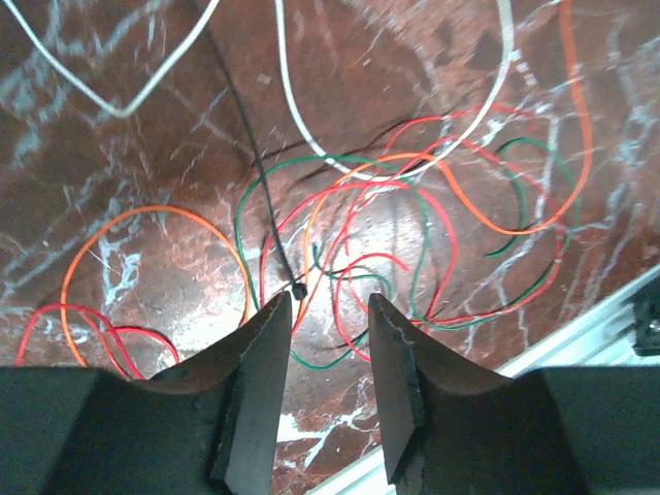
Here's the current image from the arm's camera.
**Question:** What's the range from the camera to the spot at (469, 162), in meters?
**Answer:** 0.256 meters, roughly.

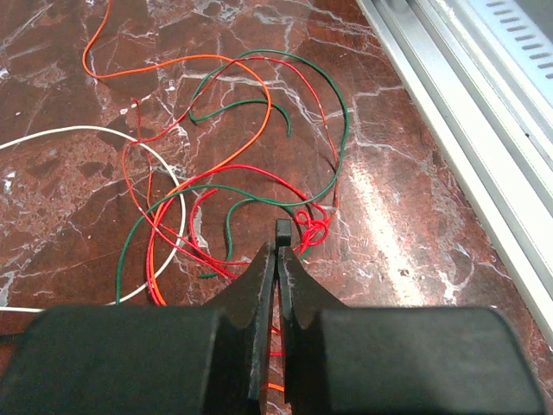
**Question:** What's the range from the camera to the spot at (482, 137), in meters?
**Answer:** 0.235 meters, roughly.

